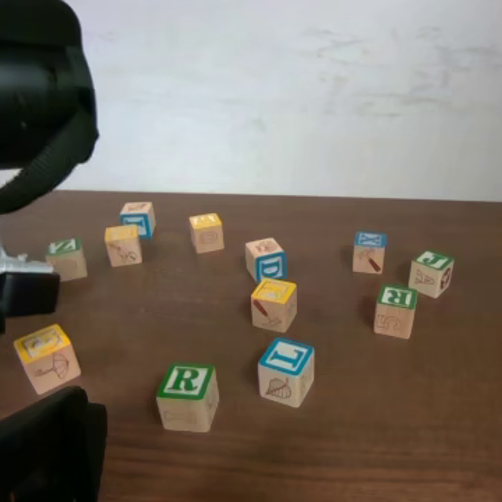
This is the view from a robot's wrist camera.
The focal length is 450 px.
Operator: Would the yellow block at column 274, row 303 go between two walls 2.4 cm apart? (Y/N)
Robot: N
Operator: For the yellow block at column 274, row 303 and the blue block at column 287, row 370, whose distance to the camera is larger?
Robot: the yellow block
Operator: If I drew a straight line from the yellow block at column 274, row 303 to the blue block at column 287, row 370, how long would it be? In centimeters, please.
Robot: about 8.2 cm
